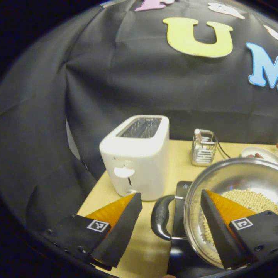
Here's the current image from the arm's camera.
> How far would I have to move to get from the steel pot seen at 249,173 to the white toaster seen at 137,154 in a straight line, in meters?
~0.251 meters
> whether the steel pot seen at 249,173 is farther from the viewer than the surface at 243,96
nope
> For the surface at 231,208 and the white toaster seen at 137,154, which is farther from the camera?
The white toaster seen at 137,154, it's more distant.
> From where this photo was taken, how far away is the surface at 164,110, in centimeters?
I'd estimate 50.0 centimeters.
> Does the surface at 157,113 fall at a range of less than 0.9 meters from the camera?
yep
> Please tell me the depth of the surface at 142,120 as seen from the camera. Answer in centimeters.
Somewhere near 35.0 centimeters.
